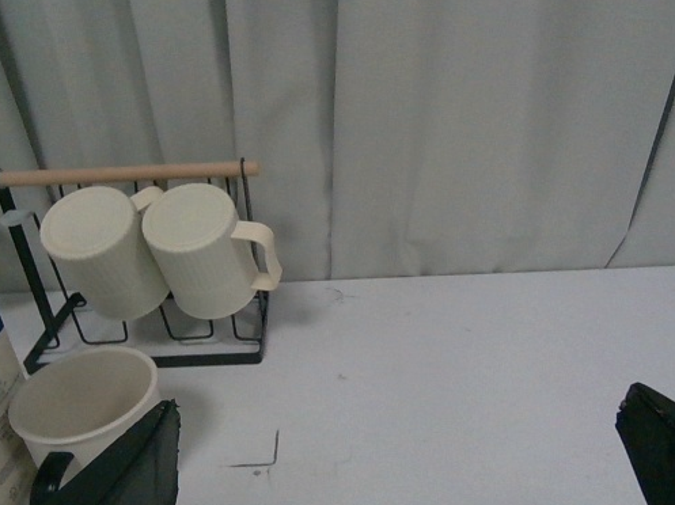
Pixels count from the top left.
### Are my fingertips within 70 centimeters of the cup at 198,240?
yes

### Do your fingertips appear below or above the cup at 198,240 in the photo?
In the photo, the fingertips are below the cup at 198,240.

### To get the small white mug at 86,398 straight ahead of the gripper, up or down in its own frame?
You'd move down.

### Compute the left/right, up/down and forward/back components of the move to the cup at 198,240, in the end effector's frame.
The gripper should go 112 millimeters left, 110 millimeters down and 297 millimeters forward.

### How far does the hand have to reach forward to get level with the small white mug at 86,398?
That'd be 232 millimeters.

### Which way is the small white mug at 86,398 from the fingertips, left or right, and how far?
My estimate is 196 millimeters left.

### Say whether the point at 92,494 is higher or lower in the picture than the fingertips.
In the picture, the point at 92,494 appears lower than the fingertips.

